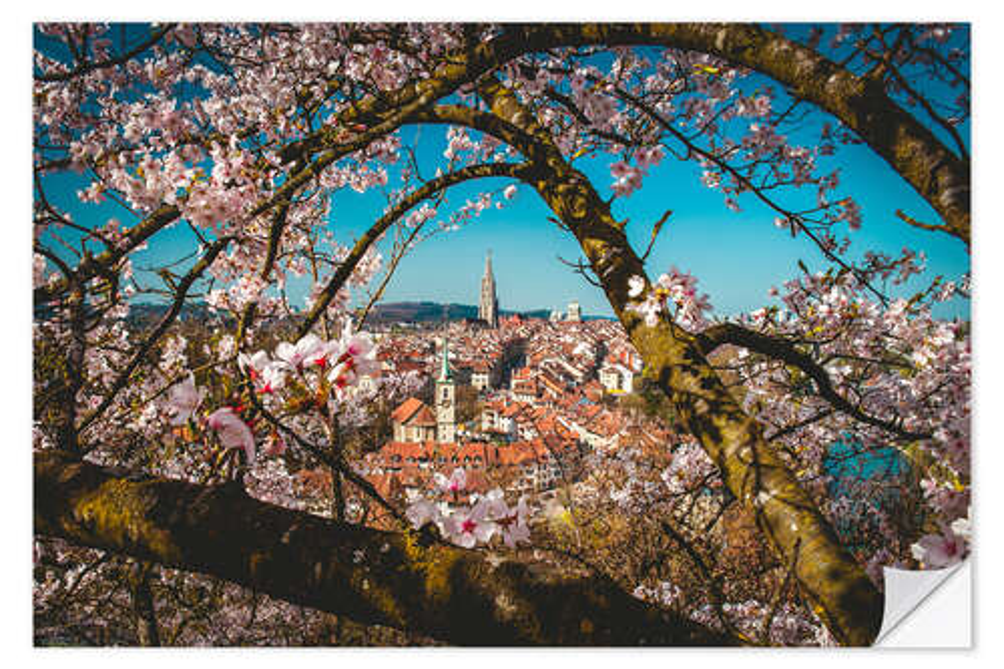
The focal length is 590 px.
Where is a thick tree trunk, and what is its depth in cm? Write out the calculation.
Location: (342, 565)
Opposite edges: (35, 493), (727, 643)
Size in the image = sqrt((727 - 35)^2 + (643 - 493)^2) = 708 px
Physical size: about 130.0 cm
Depth = focal length * physical size / size in the image = 590 * 130.0 / 708 = 108.3 cm
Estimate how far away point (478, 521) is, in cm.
134.8
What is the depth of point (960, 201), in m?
1.072
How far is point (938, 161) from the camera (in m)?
1.092
